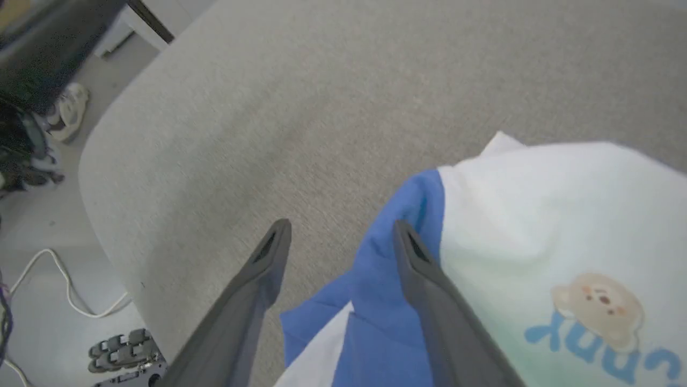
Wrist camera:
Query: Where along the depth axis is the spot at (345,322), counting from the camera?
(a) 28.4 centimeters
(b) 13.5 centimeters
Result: b
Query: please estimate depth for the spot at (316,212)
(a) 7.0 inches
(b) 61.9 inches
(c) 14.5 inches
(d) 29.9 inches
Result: a
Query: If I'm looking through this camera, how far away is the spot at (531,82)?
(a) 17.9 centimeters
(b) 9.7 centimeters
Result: a
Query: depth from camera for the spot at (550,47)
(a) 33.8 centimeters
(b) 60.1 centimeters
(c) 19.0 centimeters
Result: c
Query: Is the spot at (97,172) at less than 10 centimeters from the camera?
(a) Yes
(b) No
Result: b
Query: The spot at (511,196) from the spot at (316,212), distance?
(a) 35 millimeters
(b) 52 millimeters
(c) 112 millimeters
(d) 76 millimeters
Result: c
